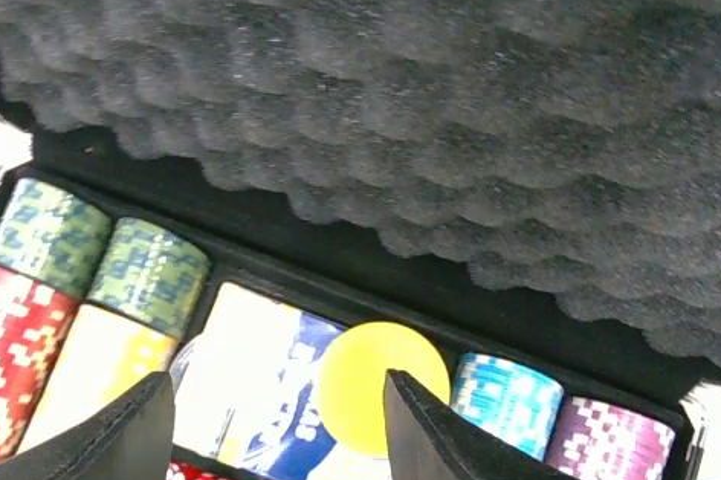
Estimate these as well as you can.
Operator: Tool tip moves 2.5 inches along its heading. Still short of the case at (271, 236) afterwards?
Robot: yes
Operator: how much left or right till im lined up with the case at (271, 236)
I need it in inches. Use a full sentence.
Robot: Compared with the fingertips, the case at (271, 236) sits off to the side by 0.2 inches left.
